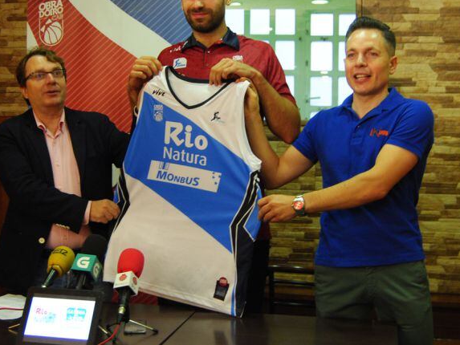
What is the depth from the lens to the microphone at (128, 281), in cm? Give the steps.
Edge pixels: (134, 248), (117, 322)
Real span across the view ≈ 20.6 cm
Apparent span = √((134 − 117)² + (322 − 248)²) = 76 px
Focal length ≈ 550 px
Depth = focal length × real span ÷ apparent span = 550 × 20.6 ÷ 76 = 149.1 cm
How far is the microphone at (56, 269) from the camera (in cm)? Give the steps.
Edge pixels: (60, 245), (47, 287)
Real span across the view ≈ 12.2 cm
Apparent span = √((60 − 47)² + (287 − 245)²) = 44 px
Depth = focal length × real span ÷ apparent span = 550 × 12.2 ÷ 44 = 152.5 cm
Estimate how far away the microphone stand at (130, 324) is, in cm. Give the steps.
Edge pixels: (108, 329), (158, 329)
Real span across the view ≈ 15.4 cm
Apparent span = 158 − 108 = 50 px
Depth = focal length × real span ÷ apparent span = 550 × 15.4 ÷ 50 = 169.4 cm
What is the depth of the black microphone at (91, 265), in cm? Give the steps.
Edge pixels: (93, 234), (83, 289)
Real span across the view ≈ 15.7 cm
Apparent span = √((93 − 83)² + (289 − 234)²) = 56 px
Depth = focal length × real span ÷ apparent span = 550 × 15.7 ÷ 56 = 154.2 cm
